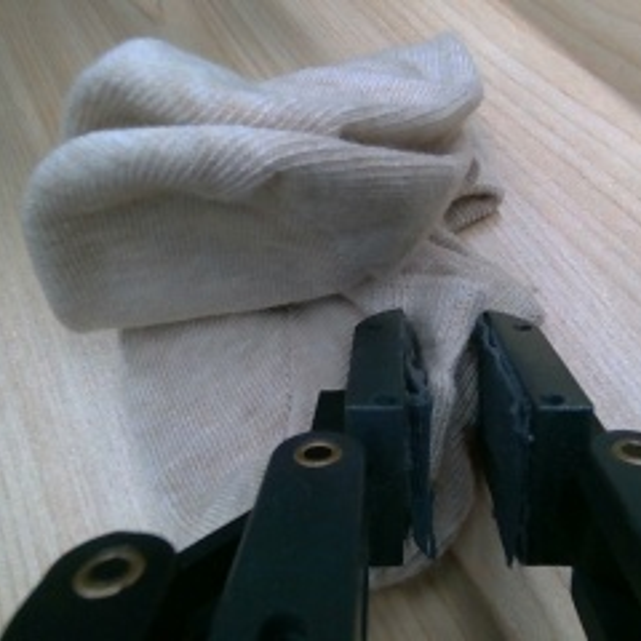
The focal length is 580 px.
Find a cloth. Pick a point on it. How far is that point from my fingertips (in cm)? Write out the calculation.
Where the fingertips would meet: pixel (437, 354), depth ≈ 11.2 cm
Cloth: pixel (249, 206), depth ≈ 8.5 cm
Forward = object depth - fingertip depth = 8.5 - 11.2 = -2.7 cm
Right of the fingertips ≈ -3.0 cm
Down from the fingertips ≈ -2.3 cm
Distance = sqrt(forward^2 + right^2 + down^2) = sqrt((-2.7)^2 + (-3.0)^2 + (-2.3)^2) = 4.6 cm
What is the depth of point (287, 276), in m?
0.098
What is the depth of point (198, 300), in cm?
9.9
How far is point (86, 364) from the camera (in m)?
0.122
